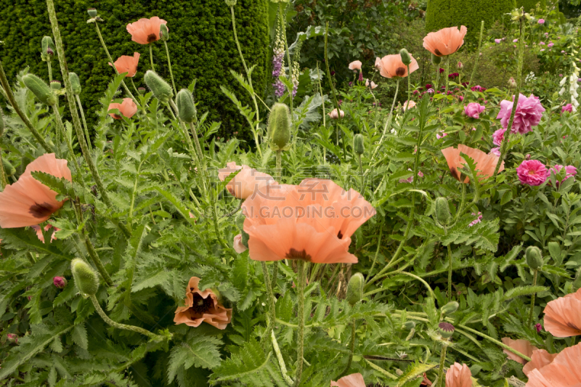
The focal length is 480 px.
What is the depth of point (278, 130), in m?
0.508
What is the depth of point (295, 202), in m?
0.406
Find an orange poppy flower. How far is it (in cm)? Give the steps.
Pixel: (304, 222)
Edge pixels: (245, 228), (374, 213)
Size in the image = √((374 - 245)² + (228 - 213)²) = 130 px
Actual size ≈ 10.9 cm
Distance = focal length · actual size / size in the image = 480 · 10.9 / 130 = 40.2 cm
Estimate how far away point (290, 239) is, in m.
0.387
